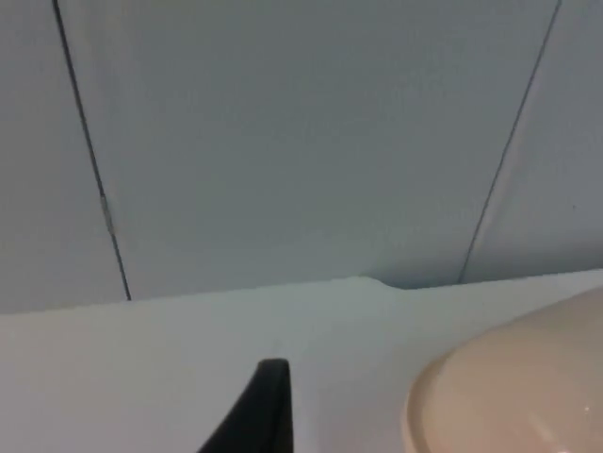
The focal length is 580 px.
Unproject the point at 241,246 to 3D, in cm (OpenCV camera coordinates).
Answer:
(-6.8, 1.1, 62.0)

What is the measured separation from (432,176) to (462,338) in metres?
0.178

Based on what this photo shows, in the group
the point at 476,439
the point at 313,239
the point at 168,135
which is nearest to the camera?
the point at 476,439

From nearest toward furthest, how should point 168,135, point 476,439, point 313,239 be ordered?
point 476,439 → point 168,135 → point 313,239

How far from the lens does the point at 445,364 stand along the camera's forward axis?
0.406m

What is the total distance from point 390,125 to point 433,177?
0.293 ft

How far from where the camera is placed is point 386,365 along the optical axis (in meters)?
0.595

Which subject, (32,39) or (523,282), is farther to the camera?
(523,282)

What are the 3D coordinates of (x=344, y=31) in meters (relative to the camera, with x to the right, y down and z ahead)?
(0.032, -0.167, 0.472)

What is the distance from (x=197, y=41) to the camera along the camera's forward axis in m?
0.455

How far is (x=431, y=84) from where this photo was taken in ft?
1.721

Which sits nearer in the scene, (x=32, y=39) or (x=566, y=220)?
(x=32, y=39)

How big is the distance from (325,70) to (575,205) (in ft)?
1.186

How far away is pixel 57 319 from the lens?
61.9cm

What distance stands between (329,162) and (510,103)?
0.181 metres

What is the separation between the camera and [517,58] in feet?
1.709

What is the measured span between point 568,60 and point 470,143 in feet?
0.368

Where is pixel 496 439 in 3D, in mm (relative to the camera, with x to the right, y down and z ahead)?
(113, 120, 347)

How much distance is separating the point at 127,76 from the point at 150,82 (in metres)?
0.018

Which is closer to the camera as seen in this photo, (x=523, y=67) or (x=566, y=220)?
(x=523, y=67)

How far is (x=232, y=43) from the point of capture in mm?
462

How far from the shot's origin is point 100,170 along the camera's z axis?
522mm

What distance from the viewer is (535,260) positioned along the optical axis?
73.3cm
